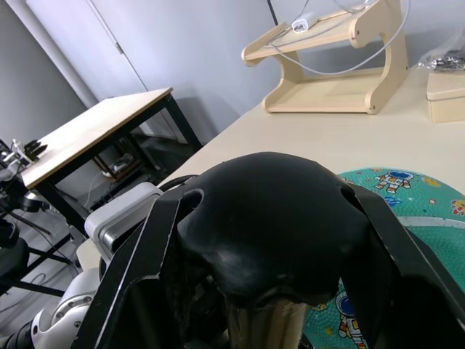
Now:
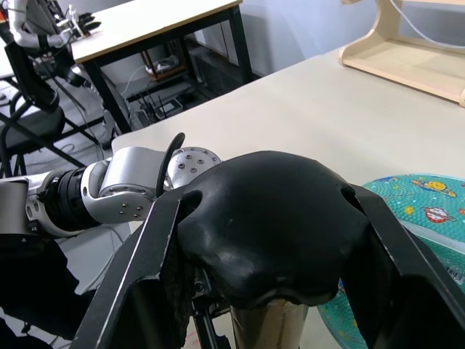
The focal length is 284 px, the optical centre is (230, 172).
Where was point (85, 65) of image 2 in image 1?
[38, 188]
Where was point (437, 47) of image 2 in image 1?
[336, 76]
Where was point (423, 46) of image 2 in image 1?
[326, 79]
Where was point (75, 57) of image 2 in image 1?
[27, 184]
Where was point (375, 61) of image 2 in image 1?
[294, 101]
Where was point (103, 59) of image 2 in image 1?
[55, 176]
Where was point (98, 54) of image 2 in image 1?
[49, 174]
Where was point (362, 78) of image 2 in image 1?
[288, 118]
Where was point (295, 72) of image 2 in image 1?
[232, 131]
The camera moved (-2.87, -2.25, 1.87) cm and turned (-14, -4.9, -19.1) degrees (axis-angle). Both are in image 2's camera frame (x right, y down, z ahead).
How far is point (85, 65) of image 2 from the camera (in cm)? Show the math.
Match in image 1: (38, 188)
Lens distortion: small
With the camera's turn undone = (38, 188) rotated by (14, 4.9, 19.1) degrees = (81, 60)
Shift in y = 60 - 65 = -5 px, too small to triangulate
Depth: about 113.7 cm
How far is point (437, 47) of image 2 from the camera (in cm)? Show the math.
Match in image 1: (336, 76)
Lens distortion: too large to triangulate
Depth: about 57.6 cm
